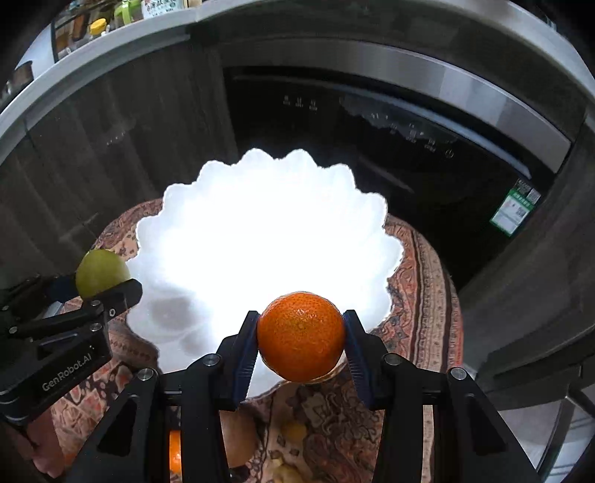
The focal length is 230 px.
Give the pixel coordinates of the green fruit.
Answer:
(101,272)

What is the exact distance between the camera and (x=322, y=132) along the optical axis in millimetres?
345

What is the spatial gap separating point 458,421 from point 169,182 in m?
0.584

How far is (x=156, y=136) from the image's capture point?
1.179 feet

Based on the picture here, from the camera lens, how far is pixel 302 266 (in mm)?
258

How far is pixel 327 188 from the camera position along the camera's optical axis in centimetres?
27.0

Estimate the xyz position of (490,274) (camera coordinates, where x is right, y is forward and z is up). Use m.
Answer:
(0.329, 0.296, -0.032)

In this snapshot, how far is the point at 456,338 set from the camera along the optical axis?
0.206 m

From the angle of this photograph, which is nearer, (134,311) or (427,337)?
(134,311)

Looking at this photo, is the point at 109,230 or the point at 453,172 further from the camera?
the point at 109,230

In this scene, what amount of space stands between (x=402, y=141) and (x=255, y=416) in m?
0.373

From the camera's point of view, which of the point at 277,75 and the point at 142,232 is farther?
the point at 277,75

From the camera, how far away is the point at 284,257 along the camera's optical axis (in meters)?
0.266

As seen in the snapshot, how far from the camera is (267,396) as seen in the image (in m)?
0.186

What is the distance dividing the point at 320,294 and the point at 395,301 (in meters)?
0.085

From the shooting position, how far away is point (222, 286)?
0.249 meters

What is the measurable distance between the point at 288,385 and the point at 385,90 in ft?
1.196

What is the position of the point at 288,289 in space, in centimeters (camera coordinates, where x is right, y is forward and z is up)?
(-1.3, 24.4, -3.6)
